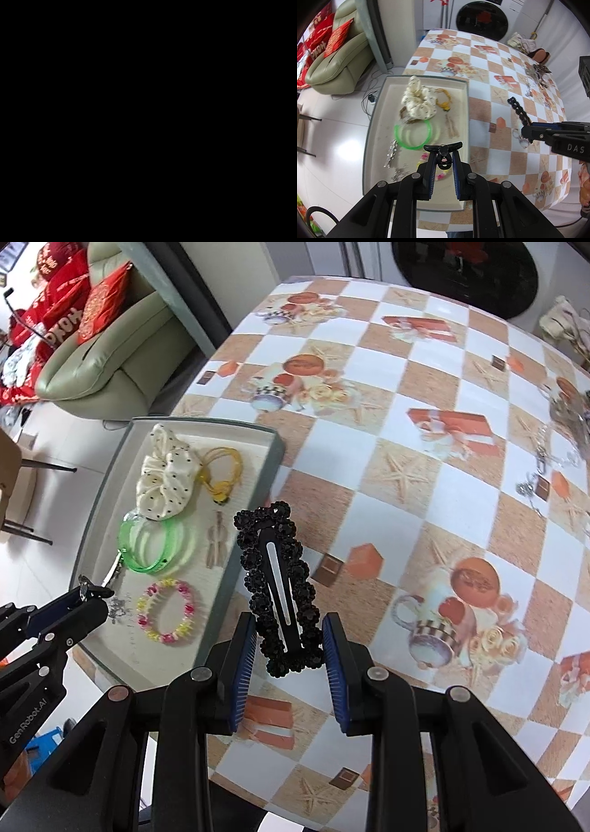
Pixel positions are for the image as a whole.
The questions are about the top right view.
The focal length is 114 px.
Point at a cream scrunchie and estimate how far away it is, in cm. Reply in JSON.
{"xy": [419, 102], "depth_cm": 22.1}
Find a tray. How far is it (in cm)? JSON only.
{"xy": [466, 117], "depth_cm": 23.9}
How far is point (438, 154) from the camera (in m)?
0.115
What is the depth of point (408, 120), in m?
0.240
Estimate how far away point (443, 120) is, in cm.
25.4
